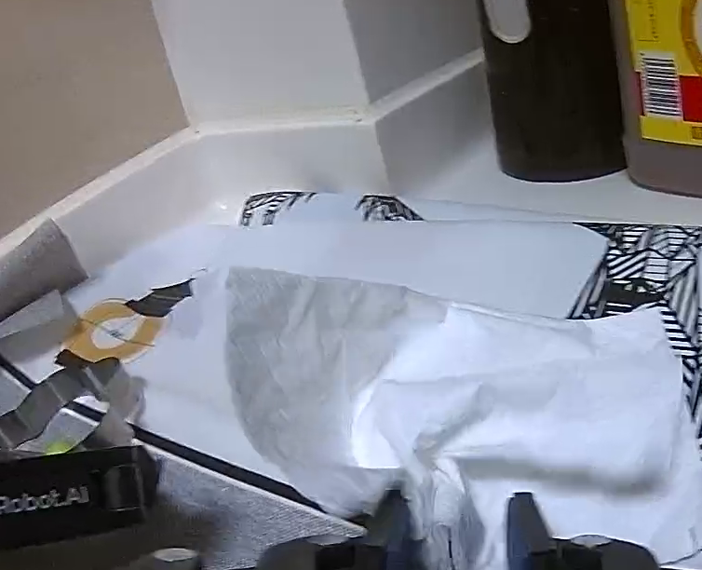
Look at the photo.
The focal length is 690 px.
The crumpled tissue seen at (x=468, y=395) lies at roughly 154 millimeters from the camera.
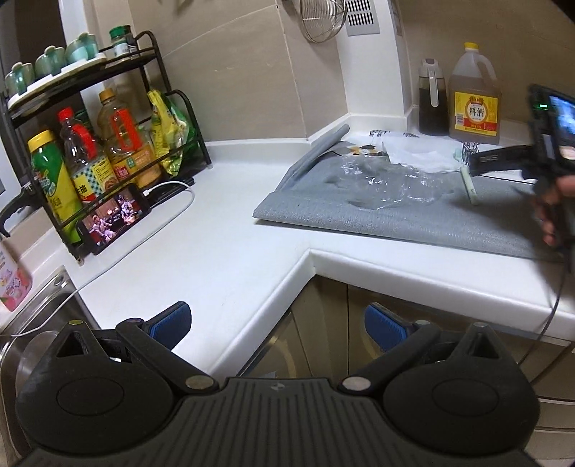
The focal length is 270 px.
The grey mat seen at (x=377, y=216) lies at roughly 311 millimeters from the camera.
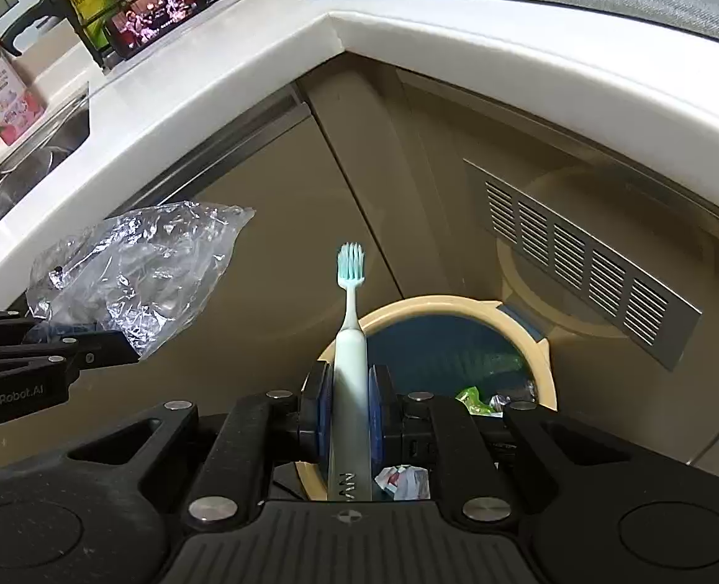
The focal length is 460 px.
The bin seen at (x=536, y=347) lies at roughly 461 millimeters from the camera.
